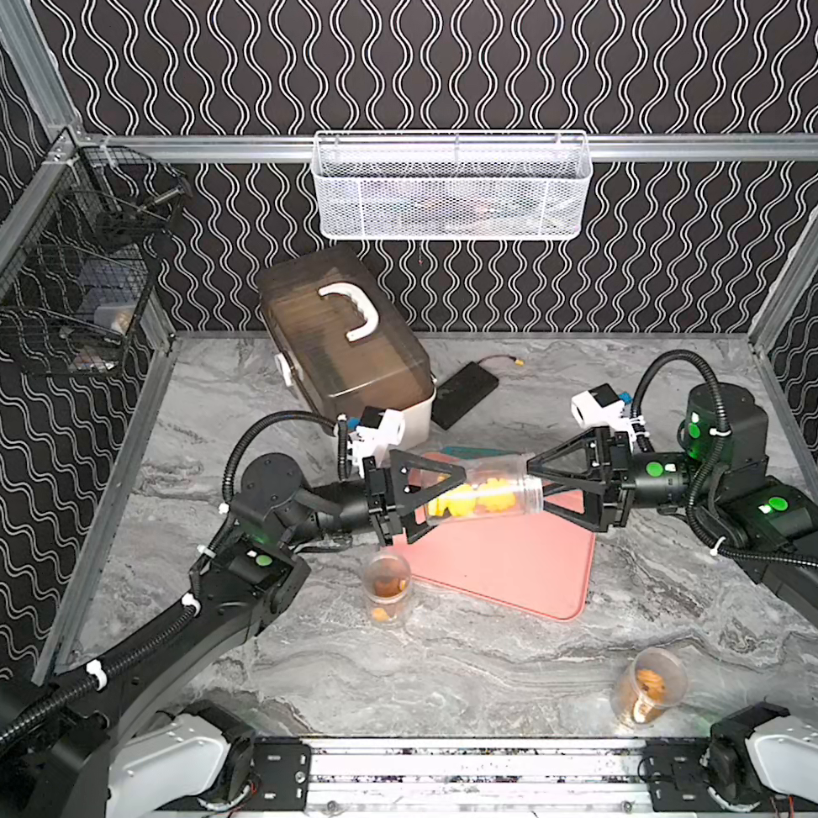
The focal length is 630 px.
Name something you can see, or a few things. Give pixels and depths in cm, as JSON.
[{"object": "clear jar dark cookies", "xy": [387, 575], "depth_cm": 92.6}, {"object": "clear jar near rail", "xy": [651, 683], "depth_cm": 77.3}, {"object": "aluminium base rail", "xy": [662, 776], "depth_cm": 75.3}]
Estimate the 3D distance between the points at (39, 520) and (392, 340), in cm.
57.7
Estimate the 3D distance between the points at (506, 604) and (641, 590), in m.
0.20
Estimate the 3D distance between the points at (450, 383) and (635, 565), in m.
0.43
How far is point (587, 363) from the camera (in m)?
1.19
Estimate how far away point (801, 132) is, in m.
0.95
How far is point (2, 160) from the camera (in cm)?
81.6
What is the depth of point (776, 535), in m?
0.53
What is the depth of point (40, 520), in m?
0.89
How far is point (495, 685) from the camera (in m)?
0.83
